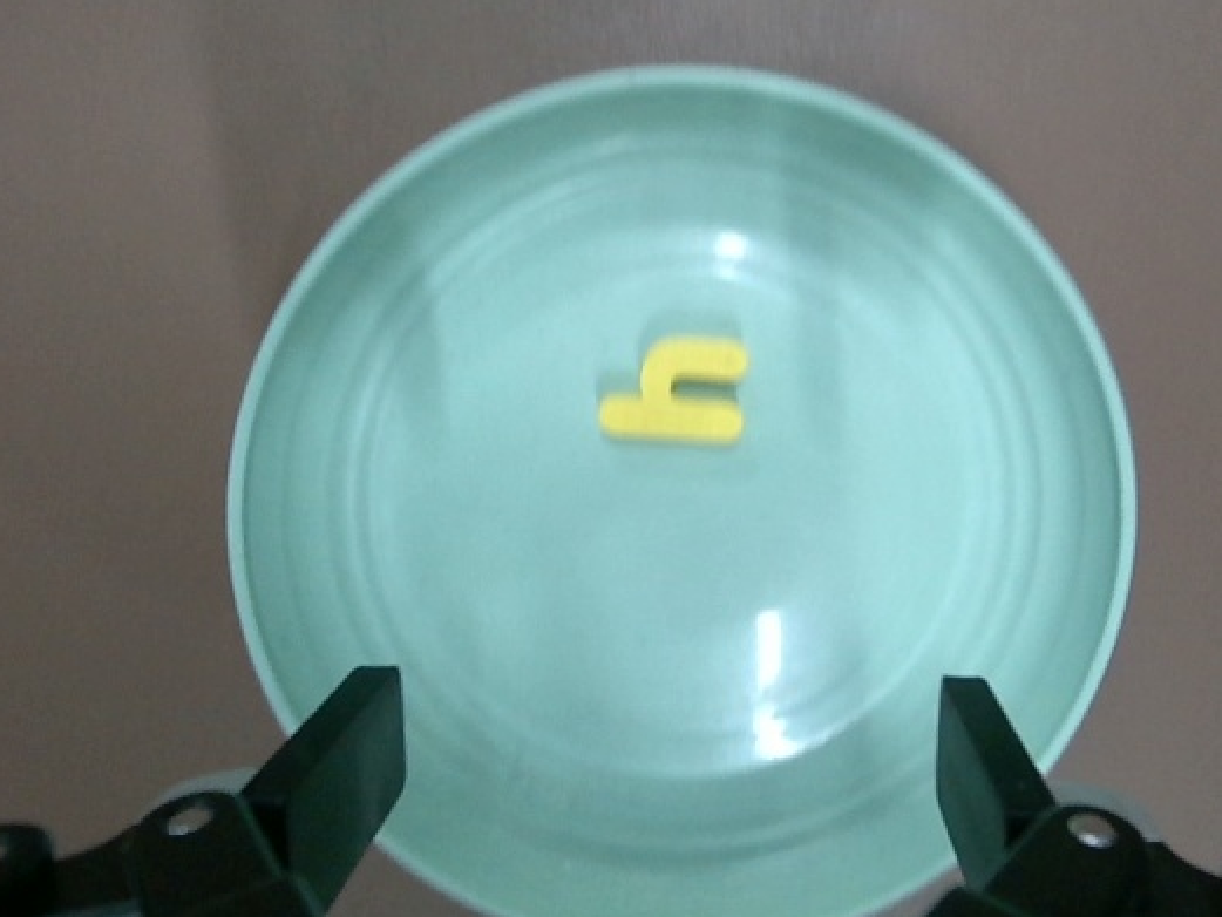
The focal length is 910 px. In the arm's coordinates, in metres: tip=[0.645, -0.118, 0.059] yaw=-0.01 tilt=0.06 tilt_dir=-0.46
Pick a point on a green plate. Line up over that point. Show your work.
Green plate: at (671, 634)
Spot straight below the gripper: (675, 603)
Gap right in the picture: about -0.001 m
Gap up in the picture: about -0.008 m
Picture right, in the arm's axes = (cos(yaw), sin(yaw)) = (cos(-0.01), sin(-0.01)) = (1.000, -0.010)
Picture up, in the arm's axes = (-sin(yaw), cos(yaw)) = (0.010, 1.000)
Move = gap right * picture right + gap up * picture up = -0.001 * (1.000, -0.010) + (-0.008) * (0.010, 1.000) = (-0.001, -0.008) m
Target = tip + move = (0.645, -0.118) + (-0.001, -0.008) = (0.644, -0.126) m
Distance to move = sqrt((-0.001)^2 + (-0.008)^2) = 0.008 m
Lined up to begin with (within 0.02 m)? 0.008 < 0.02, so yes
